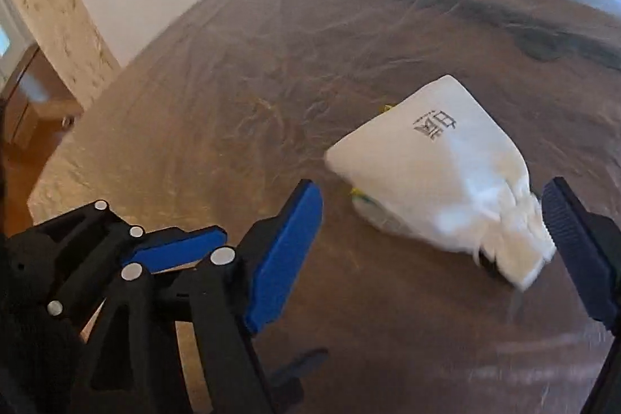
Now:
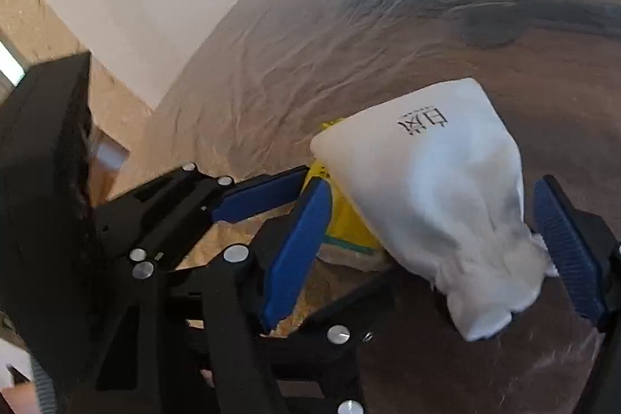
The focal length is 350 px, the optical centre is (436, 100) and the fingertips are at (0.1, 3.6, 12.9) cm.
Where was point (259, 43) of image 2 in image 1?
[305, 1]
